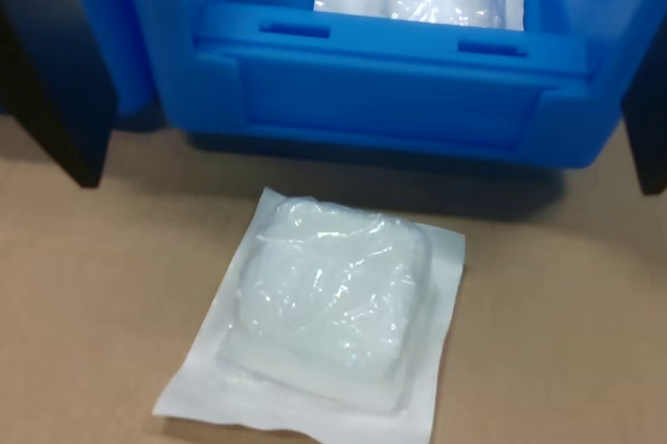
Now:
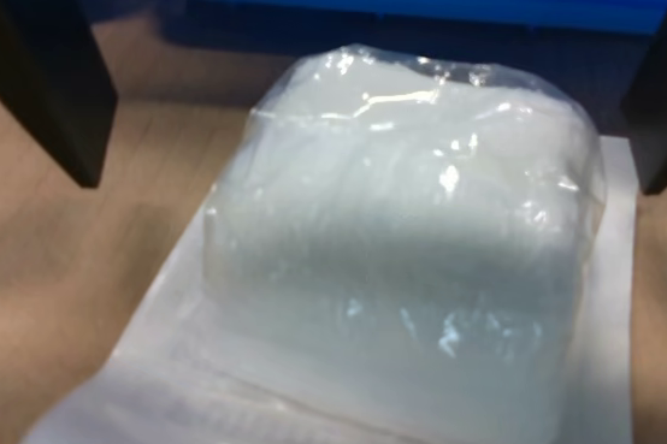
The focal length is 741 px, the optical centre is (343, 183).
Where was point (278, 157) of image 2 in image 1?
[270, 269]
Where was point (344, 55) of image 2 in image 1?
[303, 205]
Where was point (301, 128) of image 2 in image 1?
[281, 251]
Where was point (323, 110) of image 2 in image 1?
[292, 237]
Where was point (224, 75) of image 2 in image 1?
[233, 173]
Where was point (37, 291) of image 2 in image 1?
[144, 322]
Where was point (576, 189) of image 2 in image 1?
[413, 284]
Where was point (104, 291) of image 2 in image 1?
[178, 322]
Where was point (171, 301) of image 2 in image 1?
[214, 329]
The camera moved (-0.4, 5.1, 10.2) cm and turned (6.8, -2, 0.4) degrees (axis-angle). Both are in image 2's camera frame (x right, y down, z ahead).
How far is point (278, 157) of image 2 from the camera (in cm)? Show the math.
In image 1: (270, 269)
Lens distortion: small
Without the rotation = (270, 269) rotated by (-6.8, 2, -0.4) degrees = (296, 360)
Shift in y = 360 - 157 = 203 px
Pixels from centre = 360 - 183 = 177 px
Depth = (focal length * move down - pixels from centre * move ahead) / shift = (741 * 5.1 - 177 * 10.2) / 203 = (3779.1 - 1805.4) / 203 = 1973.7 / 203 = 9.7 cm
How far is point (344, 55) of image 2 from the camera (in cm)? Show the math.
In image 1: (303, 205)
Lens distortion: small
Without the rotation = (303, 205) rotated by (-6.8, 2, -0.4) degrees = (329, 294)
Shift in y = 294 - 55 = 239 px
Pixels from centre = 294 - 183 = 111 px
Depth = (focal length * move down - pixels from centre * move ahead) / shift = (741 * 5.1 - 111 * 10.2) / 239 = (3779.1 - 1132.2) / 239 = 2646.9 / 239 = 11.1 cm
